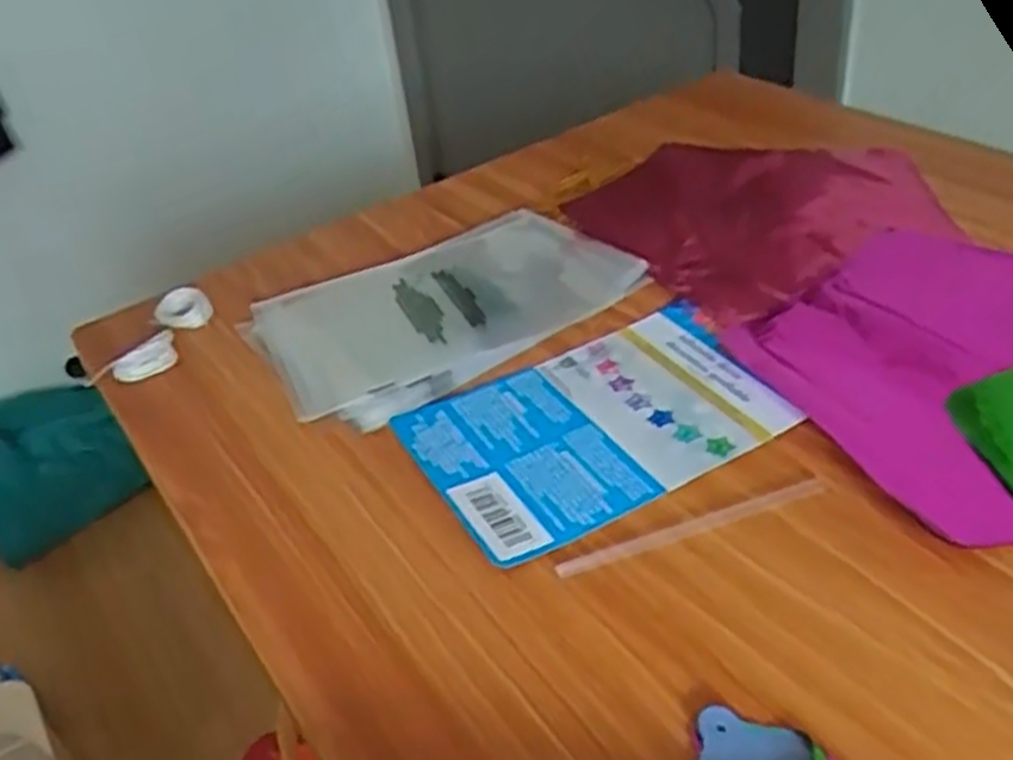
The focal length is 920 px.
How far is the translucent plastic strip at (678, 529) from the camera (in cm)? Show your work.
Opposite edges: (556, 573), (822, 483)
True size ≈ 11.4 cm
Apparent size = √((822 - 556)² + (573 - 483)²) = 281 px
Distance = focal length × true size / apparent size = 920 × 11.4 / 281 = 37.3 cm
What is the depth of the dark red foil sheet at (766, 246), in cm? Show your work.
Opposite edges: (563, 209), (966, 238)
True size ≈ 26.1 cm
Apparent size = √((966 - 563)² + (238 - 209)²) = 404 px
Distance = focal length × true size / apparent size = 920 × 26.1 / 404 = 59.4 cm
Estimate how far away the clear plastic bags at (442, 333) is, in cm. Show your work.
Opposite edges: (284, 388), (644, 261)
True size ≈ 21.9 cm
Apparent size = √((644 - 284)² + (388 - 261)²) = 382 px
Distance = focal length × true size / apparent size = 920 × 21.9 / 382 = 52.7 cm
